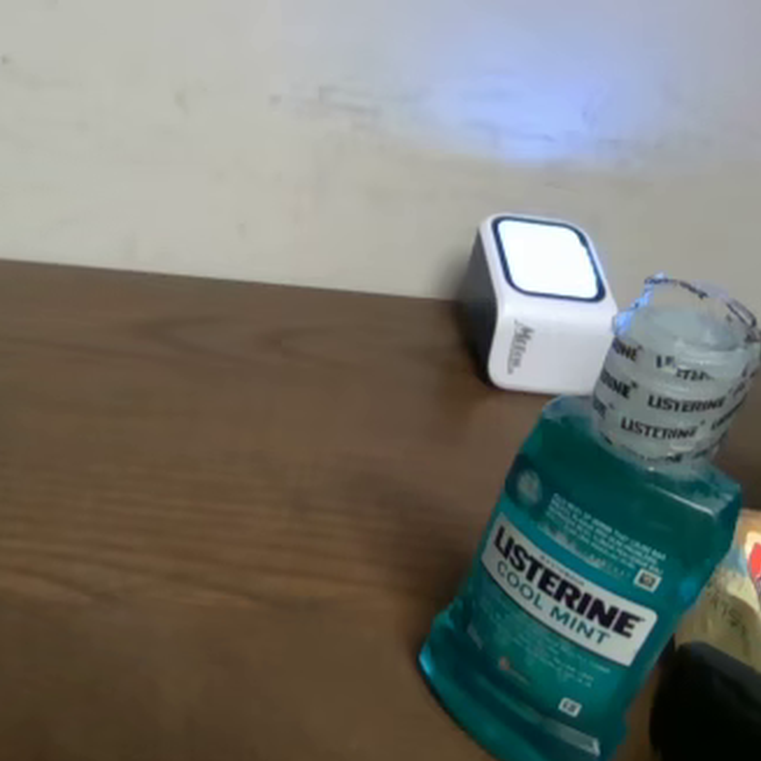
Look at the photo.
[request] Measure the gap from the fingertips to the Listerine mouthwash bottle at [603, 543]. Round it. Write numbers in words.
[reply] Sixteen centimetres
